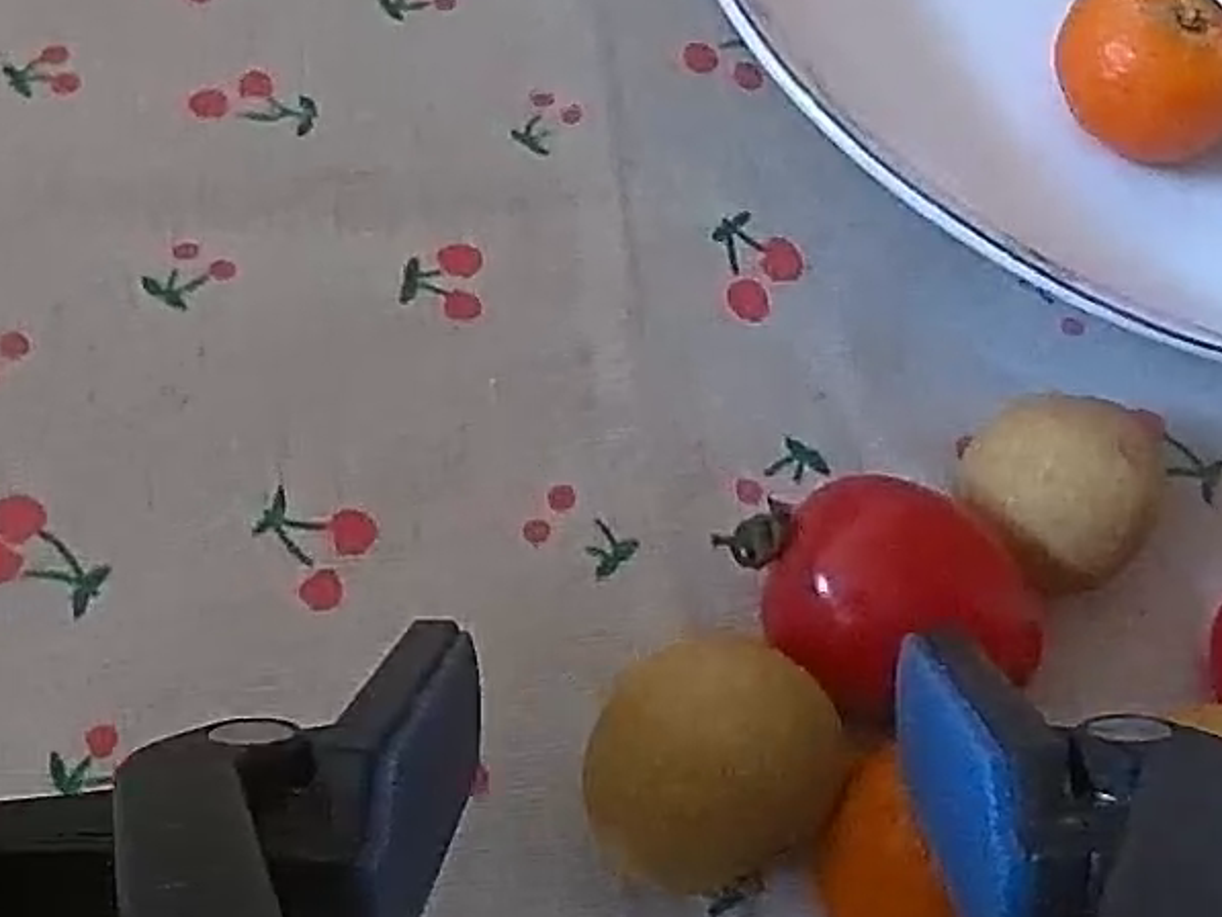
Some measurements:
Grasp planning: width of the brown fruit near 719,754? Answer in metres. 0.030 metres
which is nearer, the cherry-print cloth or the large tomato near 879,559 the large tomato
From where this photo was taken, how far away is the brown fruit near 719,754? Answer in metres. 0.166 metres
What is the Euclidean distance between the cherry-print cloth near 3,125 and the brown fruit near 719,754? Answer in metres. 0.137 metres
